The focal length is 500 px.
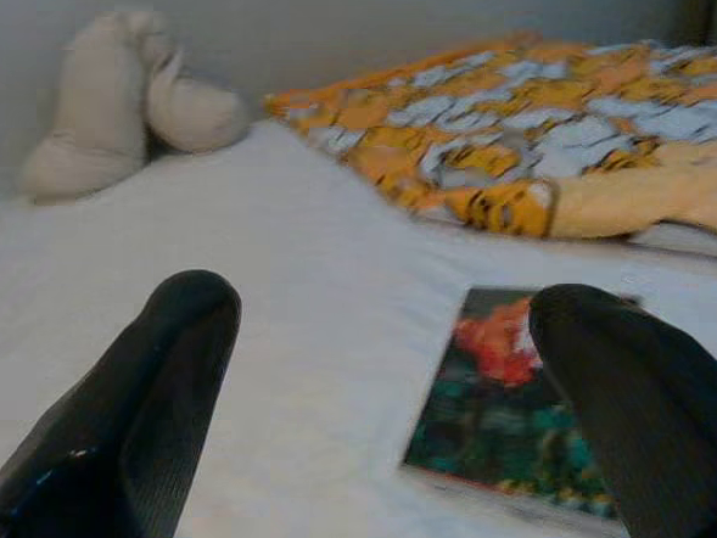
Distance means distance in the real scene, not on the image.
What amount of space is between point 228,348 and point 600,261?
1.455 ft

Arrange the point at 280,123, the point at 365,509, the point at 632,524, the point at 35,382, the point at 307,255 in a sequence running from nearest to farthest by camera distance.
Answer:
the point at 632,524
the point at 365,509
the point at 35,382
the point at 307,255
the point at 280,123

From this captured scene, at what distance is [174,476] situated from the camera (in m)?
0.076

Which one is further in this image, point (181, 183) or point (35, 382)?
point (181, 183)

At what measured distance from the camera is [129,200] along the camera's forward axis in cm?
83.4

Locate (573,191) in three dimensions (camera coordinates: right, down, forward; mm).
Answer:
(218, -78, 501)

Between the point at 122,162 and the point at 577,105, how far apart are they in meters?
0.815

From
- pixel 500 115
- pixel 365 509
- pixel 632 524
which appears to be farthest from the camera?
pixel 500 115

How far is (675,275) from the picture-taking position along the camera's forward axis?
427 millimetres

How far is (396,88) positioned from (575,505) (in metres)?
0.960

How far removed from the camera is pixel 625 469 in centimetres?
7.8

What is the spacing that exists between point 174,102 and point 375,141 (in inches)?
15.93

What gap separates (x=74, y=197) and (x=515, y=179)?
0.756 m

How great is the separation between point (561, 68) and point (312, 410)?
90.8 cm

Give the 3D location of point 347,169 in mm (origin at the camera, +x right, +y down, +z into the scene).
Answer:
(-17, -153, 771)

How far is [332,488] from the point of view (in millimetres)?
319

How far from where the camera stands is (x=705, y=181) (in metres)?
0.451

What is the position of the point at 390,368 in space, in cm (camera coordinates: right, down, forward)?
(2.6, 8.0, 39.9)

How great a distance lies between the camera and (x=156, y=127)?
95.2 centimetres

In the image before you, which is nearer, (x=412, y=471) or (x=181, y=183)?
(x=412, y=471)

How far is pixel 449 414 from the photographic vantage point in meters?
0.343

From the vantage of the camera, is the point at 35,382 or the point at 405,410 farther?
the point at 35,382

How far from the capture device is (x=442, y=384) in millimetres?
368
